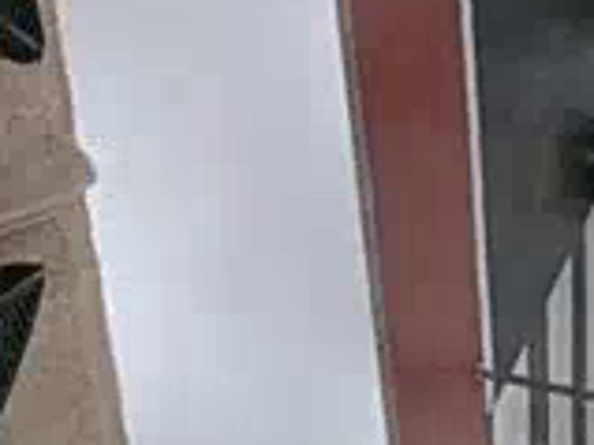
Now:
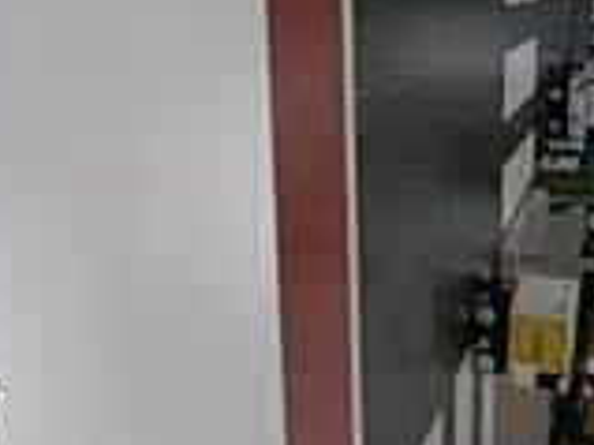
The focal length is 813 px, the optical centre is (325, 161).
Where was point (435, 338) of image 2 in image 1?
[563, 179]
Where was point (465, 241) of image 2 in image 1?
[593, 81]
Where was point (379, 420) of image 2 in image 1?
[504, 265]
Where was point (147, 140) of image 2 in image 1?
out of view
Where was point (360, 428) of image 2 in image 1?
[485, 272]
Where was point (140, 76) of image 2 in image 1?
out of view
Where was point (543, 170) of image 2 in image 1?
out of view
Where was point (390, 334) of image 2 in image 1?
[514, 179]
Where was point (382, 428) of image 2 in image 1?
[509, 272]
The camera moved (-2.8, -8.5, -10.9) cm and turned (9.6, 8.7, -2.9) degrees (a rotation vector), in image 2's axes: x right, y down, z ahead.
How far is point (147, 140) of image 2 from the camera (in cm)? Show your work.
In image 1: out of view, so can't triangulate
Depth ~ 42.2 cm
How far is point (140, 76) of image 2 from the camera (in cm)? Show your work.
In image 1: out of view, so can't triangulate
Depth ~ 41.5 cm
